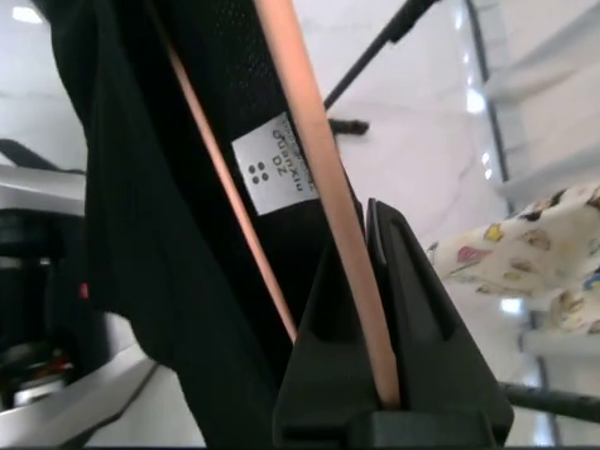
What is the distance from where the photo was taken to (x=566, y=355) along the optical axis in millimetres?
1252

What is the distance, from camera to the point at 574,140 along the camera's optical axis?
4.216 ft

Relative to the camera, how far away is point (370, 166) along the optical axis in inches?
52.62

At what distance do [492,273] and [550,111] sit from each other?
1.13m

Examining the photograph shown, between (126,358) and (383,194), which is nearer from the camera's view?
(126,358)

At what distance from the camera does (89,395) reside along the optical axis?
28.22 inches

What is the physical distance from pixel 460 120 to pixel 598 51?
18.76 inches

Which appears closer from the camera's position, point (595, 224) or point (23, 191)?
point (595, 224)

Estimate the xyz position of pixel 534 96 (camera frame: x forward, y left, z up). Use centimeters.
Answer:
(142.2, -85.5, 46.7)

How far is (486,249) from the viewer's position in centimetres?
43.9

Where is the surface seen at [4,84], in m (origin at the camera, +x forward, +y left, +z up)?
(1.014, 0.697, 0.334)

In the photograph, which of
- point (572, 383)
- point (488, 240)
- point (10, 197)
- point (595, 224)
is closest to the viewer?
point (595, 224)

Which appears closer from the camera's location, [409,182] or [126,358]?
[126,358]

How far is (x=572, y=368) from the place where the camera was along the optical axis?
1267mm

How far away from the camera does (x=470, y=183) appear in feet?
4.84

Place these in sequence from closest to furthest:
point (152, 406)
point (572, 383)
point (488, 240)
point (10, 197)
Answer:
point (488, 240), point (10, 197), point (152, 406), point (572, 383)

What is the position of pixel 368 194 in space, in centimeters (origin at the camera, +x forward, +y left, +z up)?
(129.8, -21.9, 9.8)

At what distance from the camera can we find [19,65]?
1.03 meters

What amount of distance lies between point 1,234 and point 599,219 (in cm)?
86.3

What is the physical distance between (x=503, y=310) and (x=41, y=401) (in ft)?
4.40

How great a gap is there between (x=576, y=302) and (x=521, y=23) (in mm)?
1343

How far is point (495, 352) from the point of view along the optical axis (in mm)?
1346

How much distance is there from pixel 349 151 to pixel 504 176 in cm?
65.7
